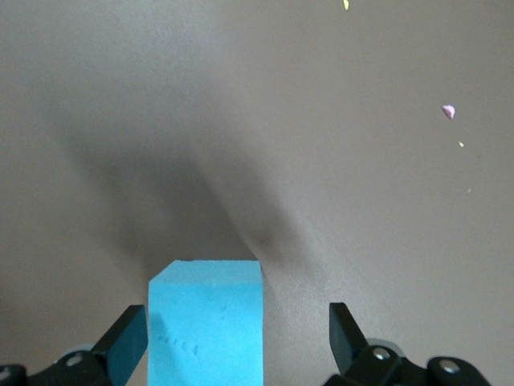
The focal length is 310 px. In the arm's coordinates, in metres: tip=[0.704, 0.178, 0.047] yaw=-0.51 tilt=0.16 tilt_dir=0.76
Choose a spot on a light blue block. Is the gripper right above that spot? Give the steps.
Light blue block: at (206, 303)
Spot straight below the gripper: (238, 307)
Offset right in the image ≈ -0.015 m
Offset up in the image ≈ 0.006 m
Image right, in the arm's axes = (cos(yaw), sin(yaw)) = (cos(-0.51), sin(-0.51)) = (0.873, -0.488)
Image up, in the arm's axes = (-sin(yaw), cos(yaw)) = (0.488, 0.873)
Move = offset right * image right + offset up * image up = -0.015 * (0.873, -0.488) + 0.006 * (0.488, 0.873) = (-0.010, 0.013) m
New position = tip + move = (0.704, 0.178) + (-0.010, 0.013) = (0.694, 0.191) m
Length of the move = sqrt((-0.010)^2 + 0.013^2) = 0.016 m
Lined up (within 0.02 m)? 0.016 < 0.02, so yes
